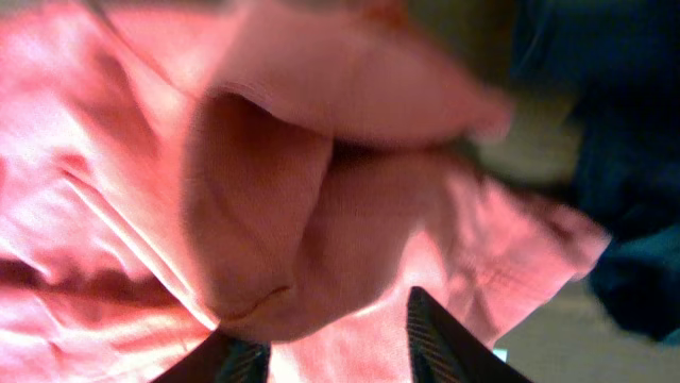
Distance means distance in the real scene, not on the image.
Point (x=424, y=34) and point (x=51, y=245) sit about 21.6 centimetres from each other.
Point (x=647, y=259) and point (x=582, y=297) sit about 4.8 centimetres from each other.
Point (x=517, y=203) and point (x=621, y=134) sit about 5.2 centimetres from each other.
In this image, the depth of point (x=582, y=297) is roughly 17.5 centimetres.
